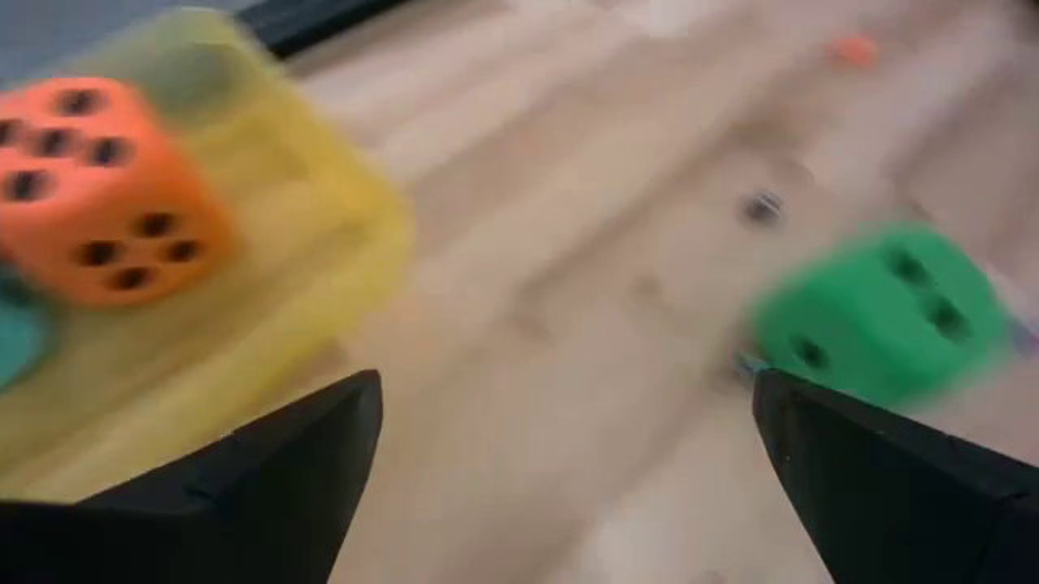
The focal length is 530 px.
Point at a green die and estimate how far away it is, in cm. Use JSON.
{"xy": [877, 317], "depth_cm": 23.4}
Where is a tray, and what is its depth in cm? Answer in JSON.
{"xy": [327, 244], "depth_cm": 30.7}
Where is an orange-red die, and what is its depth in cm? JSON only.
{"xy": [98, 187], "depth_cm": 21.8}
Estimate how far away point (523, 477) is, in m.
0.267
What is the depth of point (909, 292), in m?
0.239
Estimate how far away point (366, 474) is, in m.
0.099
